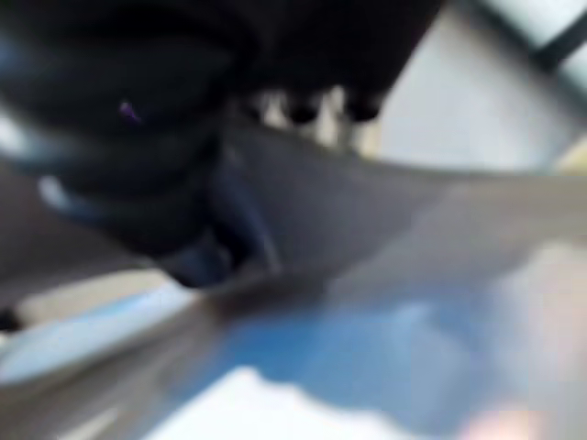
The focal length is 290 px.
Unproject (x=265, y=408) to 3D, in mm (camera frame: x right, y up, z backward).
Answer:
(-4, -46, -77)

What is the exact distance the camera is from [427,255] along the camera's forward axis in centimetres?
10.0

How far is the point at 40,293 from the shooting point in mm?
104

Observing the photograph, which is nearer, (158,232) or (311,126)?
(158,232)

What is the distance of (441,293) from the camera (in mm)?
96

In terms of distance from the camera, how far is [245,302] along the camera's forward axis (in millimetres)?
96

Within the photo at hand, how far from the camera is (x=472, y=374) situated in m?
0.084

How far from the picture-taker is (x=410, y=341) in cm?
9.0

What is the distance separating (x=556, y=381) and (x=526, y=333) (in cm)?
1.5

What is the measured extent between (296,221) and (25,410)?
9.3 cm

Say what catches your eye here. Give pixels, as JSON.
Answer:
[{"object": "grey slipper", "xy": [348, 210]}]

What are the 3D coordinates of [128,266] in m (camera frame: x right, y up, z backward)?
(-0.051, -0.011, -0.099)

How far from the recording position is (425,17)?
0.067m

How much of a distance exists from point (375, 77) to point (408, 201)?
0.040 metres

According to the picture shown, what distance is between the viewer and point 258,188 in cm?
9.0

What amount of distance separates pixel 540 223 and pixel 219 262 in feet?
0.384

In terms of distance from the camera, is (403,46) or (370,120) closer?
(403,46)

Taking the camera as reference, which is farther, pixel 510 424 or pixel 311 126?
pixel 311 126
